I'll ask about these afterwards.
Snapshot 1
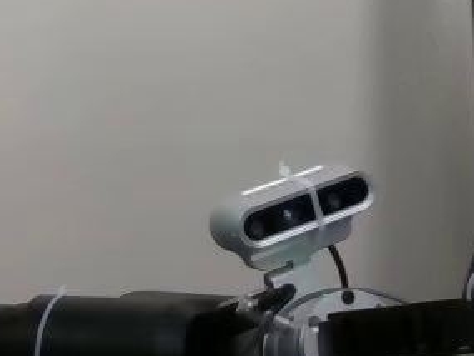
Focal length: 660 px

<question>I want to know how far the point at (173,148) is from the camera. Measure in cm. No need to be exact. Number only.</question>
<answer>80</answer>
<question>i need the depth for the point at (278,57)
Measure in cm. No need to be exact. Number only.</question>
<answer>76</answer>
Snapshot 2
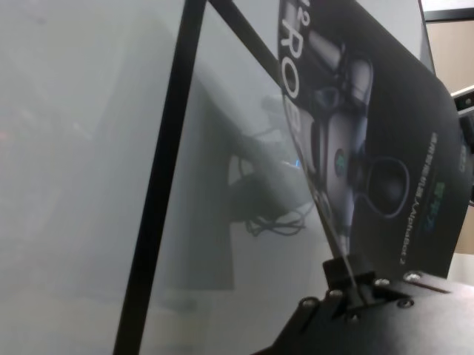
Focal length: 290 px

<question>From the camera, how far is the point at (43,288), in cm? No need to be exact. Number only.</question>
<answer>11</answer>
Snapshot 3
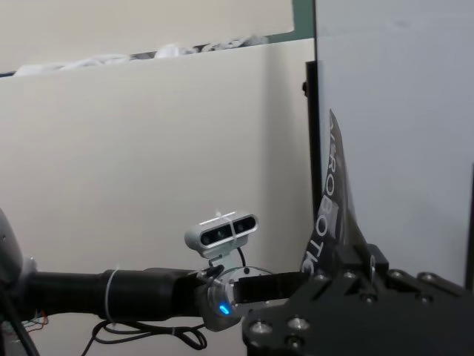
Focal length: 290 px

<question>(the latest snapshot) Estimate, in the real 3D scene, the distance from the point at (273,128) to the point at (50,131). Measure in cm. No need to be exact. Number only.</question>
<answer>57</answer>
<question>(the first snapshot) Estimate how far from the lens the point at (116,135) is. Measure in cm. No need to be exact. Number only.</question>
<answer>81</answer>
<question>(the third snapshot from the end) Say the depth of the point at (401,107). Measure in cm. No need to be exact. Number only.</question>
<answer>76</answer>
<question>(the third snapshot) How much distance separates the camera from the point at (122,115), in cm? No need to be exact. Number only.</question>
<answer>75</answer>
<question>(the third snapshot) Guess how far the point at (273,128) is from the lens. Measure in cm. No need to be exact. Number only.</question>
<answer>73</answer>
